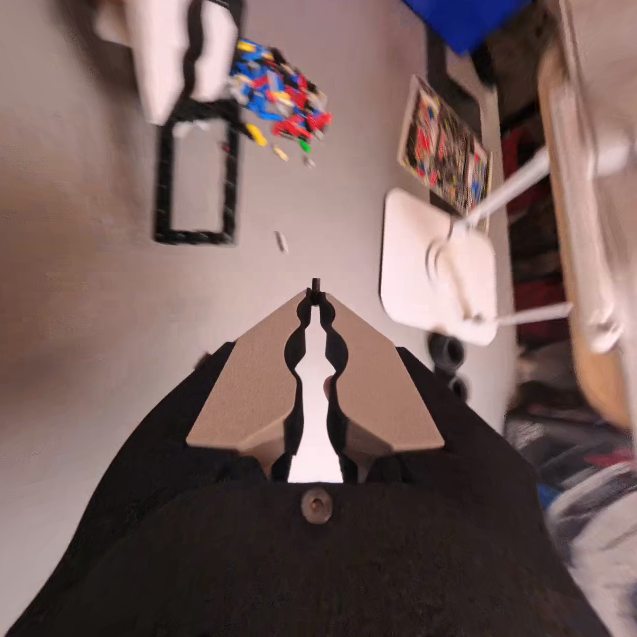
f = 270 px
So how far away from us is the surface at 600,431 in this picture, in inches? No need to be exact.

Approx. 12 in

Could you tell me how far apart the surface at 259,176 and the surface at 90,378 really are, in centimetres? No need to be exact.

Approx. 21 cm

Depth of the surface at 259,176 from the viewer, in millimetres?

Approx. 255 mm

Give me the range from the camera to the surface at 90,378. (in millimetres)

Approx. 175 mm

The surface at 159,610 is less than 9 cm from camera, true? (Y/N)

Y

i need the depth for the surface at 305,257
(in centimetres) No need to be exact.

Approx. 27 cm

